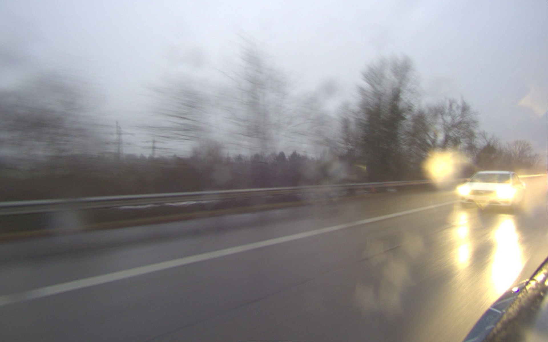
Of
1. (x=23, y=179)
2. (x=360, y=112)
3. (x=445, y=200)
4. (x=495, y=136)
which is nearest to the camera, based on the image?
(x=23, y=179)

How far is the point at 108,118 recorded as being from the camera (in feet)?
36.5

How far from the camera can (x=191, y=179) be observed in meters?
12.7

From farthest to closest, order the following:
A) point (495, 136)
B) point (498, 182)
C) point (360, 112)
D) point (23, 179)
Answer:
point (495, 136) → point (360, 112) → point (498, 182) → point (23, 179)

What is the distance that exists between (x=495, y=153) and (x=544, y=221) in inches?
2228

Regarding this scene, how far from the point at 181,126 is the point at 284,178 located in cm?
670

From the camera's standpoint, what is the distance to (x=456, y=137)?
122ft

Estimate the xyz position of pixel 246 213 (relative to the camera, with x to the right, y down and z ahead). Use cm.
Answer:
(-86, 158, 1018)

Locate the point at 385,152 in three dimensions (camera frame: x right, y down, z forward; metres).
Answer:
(9.61, -1.21, 23.69)

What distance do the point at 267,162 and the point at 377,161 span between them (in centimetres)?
1047

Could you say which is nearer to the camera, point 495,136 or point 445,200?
point 445,200

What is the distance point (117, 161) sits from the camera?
13.7 m

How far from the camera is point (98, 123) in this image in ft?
36.4

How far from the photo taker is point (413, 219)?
8.63 m

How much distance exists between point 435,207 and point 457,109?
35849mm

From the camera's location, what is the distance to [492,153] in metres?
53.6

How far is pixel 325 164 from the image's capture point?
747 inches

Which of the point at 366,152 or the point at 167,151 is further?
the point at 366,152

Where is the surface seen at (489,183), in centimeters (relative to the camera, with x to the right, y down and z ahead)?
(874, 63, 1130)

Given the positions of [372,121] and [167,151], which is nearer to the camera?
[167,151]

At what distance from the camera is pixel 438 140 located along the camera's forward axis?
40.0 metres

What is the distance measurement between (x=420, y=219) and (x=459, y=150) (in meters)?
35.6

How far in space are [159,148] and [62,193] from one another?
4.34 metres
